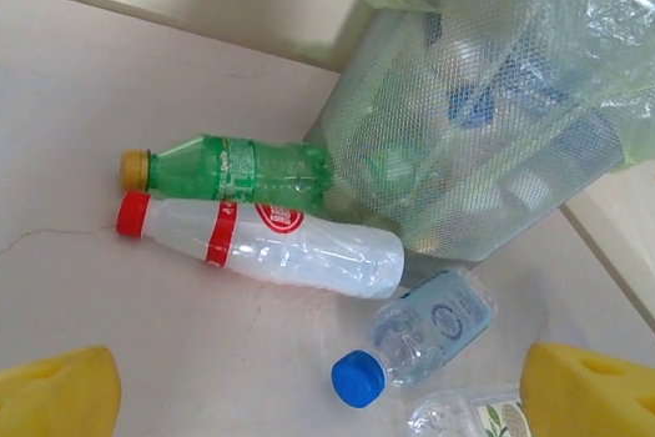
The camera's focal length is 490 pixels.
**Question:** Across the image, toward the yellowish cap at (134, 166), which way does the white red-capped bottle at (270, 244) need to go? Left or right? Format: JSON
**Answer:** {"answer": "left"}

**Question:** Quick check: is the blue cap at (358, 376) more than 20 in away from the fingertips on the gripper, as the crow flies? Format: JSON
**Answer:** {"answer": false}

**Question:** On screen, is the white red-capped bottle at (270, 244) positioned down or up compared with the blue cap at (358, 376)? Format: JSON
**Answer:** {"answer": "up"}

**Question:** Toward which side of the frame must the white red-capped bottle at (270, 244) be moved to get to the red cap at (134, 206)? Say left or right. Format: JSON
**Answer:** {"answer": "left"}

